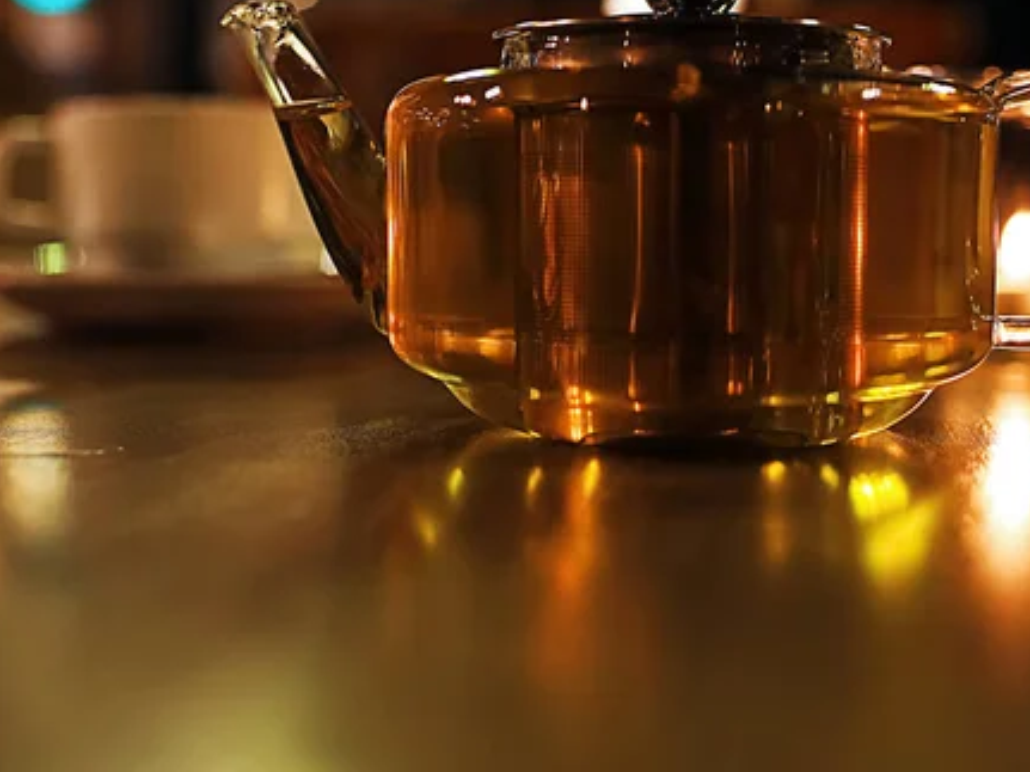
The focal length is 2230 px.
nearest to cam (the glass teapot located at column 684, row 213|the white cup) = the glass teapot
the teapot lid camera distance = 46.8 cm
